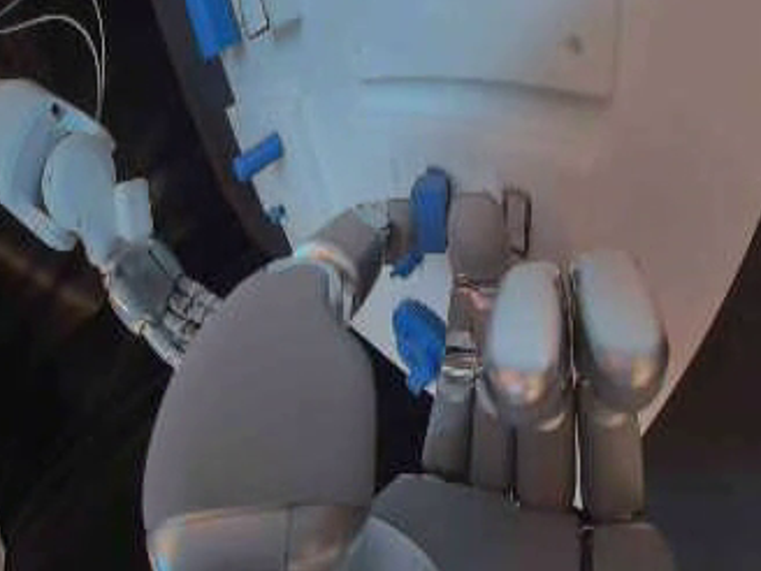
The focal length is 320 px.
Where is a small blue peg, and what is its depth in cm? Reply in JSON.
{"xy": [421, 347], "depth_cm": 22.1}
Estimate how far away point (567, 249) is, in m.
0.107
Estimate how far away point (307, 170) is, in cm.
21.7
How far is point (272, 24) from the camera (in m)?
0.134
